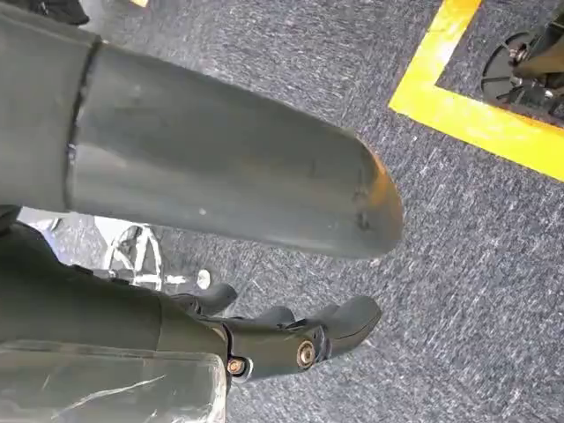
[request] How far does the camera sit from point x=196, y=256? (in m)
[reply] 0.982 m
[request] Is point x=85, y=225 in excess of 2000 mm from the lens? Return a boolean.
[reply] false
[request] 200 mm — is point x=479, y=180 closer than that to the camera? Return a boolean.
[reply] false
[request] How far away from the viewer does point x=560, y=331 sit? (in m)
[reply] 0.488 m
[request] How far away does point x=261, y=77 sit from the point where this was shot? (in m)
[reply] 0.895 m
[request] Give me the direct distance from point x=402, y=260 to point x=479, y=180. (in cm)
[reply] 17.2 cm
